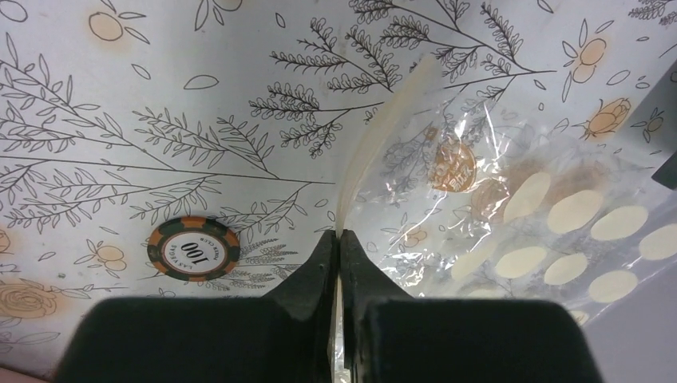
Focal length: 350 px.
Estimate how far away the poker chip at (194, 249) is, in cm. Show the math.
Real size ≈ 4.0 cm
Opposite edges: (148, 249), (239, 249)
Size in the image = 239 − 148 = 91 px
Depth = focal length × real size ÷ size in the image = 350 × 4.0 ÷ 91 = 15.4 cm
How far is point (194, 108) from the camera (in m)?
0.12
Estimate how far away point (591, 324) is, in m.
0.28
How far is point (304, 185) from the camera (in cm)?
14.9
